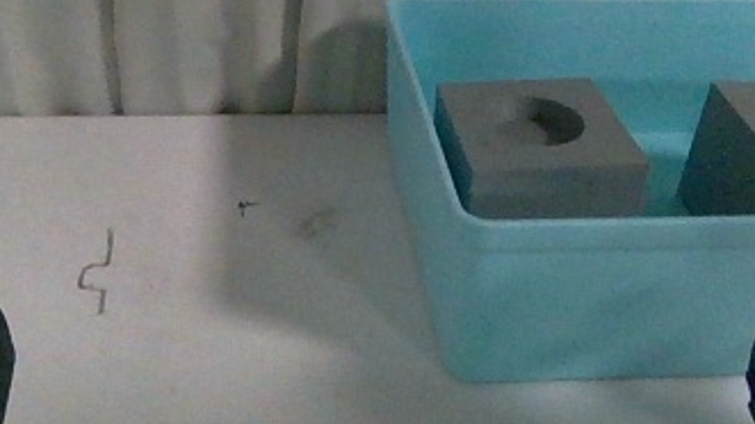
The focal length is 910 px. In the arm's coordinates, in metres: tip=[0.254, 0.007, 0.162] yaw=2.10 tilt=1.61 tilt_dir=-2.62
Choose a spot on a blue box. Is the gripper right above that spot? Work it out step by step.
Blue box: at (662, 292)
Where the gripper would land: below the picture
Error right in the picture: about 0.171 m
Error up in the picture: about 0.243 m
Picture right, in the arm's axes = (cos(yaw), sin(yaw)) = (cos(2.10), sin(2.10)) = (-0.505, 0.863)
Picture up, in the arm's axes = (-sin(yaw), cos(yaw)) = (-0.863, -0.505)
Move = error right * picture right + error up * picture up = 0.171 * (-0.505, 0.863) + 0.243 * (-0.863, -0.505) = (-0.296, 0.025) m
Goal = tip + move = (0.254, 0.007) + (-0.296, 0.025) = (-0.042, 0.032) m
Length of the move = sqrt((-0.296)^2 + 0.025^2) = 0.297 m
Lined up (within 0.02 m)? 0.297 >= 0.02, so no
